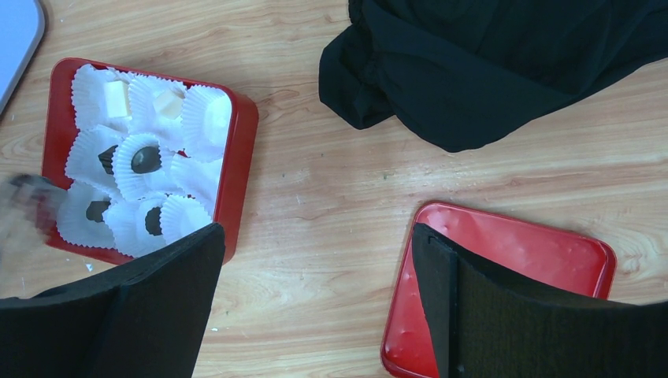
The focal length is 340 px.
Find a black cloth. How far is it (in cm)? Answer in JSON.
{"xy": [469, 66], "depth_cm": 24.7}
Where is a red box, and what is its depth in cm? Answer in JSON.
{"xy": [61, 129], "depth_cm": 33.2}
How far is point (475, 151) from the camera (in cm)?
32.5
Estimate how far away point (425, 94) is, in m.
0.261
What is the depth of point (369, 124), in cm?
31.9
